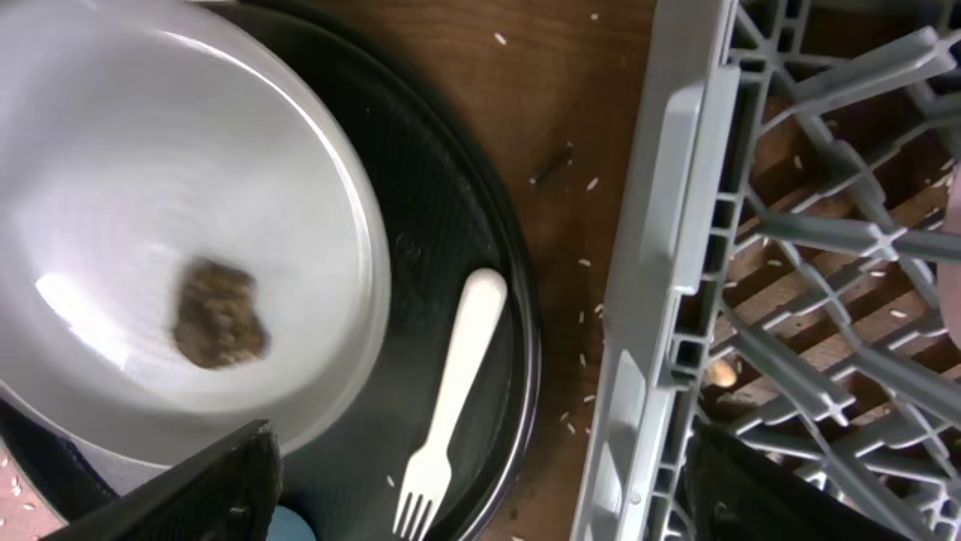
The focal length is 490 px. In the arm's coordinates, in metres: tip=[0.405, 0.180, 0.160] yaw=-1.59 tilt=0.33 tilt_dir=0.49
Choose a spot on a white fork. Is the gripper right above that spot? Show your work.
White fork: pixel (485, 287)
Spot straight below the gripper: (529, 297)
Offset right in the picture ≈ -0.022 m
Offset up in the picture ≈ 0.004 m
Picture right, in the arm's axes = (cos(yaw), sin(yaw)) = (cos(-1.59), sin(-1.59)) = (-0.019, -1.000)
Picture up, in the arm's axes = (-sin(yaw), cos(yaw)) = (1.000, -0.019)
Move = offset right · picture right + offset up · picture up = -0.022 · (-0.019, -1.000) + 0.004 · (1.000, -0.019) = (0.004, 0.022) m
Target = tip + move = (0.405, 0.180) + (0.004, 0.022) = (0.409, 0.202) m
Distance to move = √(0.004² + 0.022²) = 0.022 m
Lined up (within 0.02 m)? 0.022 ≥ 0.02, so no
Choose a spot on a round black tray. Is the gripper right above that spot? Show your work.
Round black tray: pixel (442, 196)
Spot straight below the gripper: (529, 297)
Offset right in the picture ≈ -0.046 m
Offset up in the picture ≈ 0.050 m
Picture right, in the arm's axes = (cos(yaw), sin(yaw)) = (cos(-1.59), sin(-1.59)) = (-0.019, -1.000)
Picture up, in the arm's axes = (-sin(yaw), cos(yaw)) = (1.000, -0.019)
Move = offset right · picture right + offset up · picture up = -0.046 · (-0.019, -1.000) + 0.050 · (1.000, -0.019) = (0.051, 0.045) m
Target = tip + move = (0.405, 0.180) + (0.051, 0.045) = (0.456, 0.225) m
Distance to move = √(0.051² + 0.045²) = 0.068 m
Lined up (within 0.02 m)? 0.068 ≥ 0.02, so no
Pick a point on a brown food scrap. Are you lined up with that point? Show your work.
Brown food scrap: pixel (221, 338)
Spot straight below the gripper: (529, 297)
Offset right in the picture ≈ -0.168 m
Offset up in the picture ≈ -0.028 m
Picture right, in the arm's axes = (cos(yaw), sin(yaw)) = (cos(-1.59), sin(-1.59)) = (-0.019, -1.000)
Picture up, in the arm's axes = (-sin(yaw), cos(yaw)) = (1.000, -0.019)
Move = offset right · picture right + offset up · picture up = -0.168 · (-0.019, -1.000) + (-0.028) · (1.000, -0.019) = (-0.025, 0.169) m
Target = tip + move = (0.405, 0.180) + (-0.025, 0.169) = (0.380, 0.349) m
Distance to move = √((-0.025)² + 0.169²) = 0.171 m
Lined up (within 0.02 m)? 0.171 ≥ 0.02, so no
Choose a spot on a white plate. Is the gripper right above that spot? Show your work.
White plate: pixel (177, 158)
Spot straight below the gripper: (529, 297)
Offset right in the picture ≈ -0.178 m
Offset up in the picture ≈ 0.069 m
Picture right, in the arm's axes = (cos(yaw), sin(yaw)) = (cos(-1.59), sin(-1.59)) = (-0.019, -1.000)
Picture up, in the arm's axes = (-sin(yaw), cos(yaw)) = (1.000, -0.019)
Move = offset right · picture right + offset up · picture up = -0.178 · (-0.019, -1.000) + 0.069 · (1.000, -0.019) = (0.072, 0.177) m
Target = tip + move = (0.405, 0.180) + (0.072, 0.177) = (0.477, 0.357) m
Distance to move = √(0.072² + 0.177²) = 0.191 m
Lined up (within 0.02 m)? 0.191 ≥ 0.02, so no
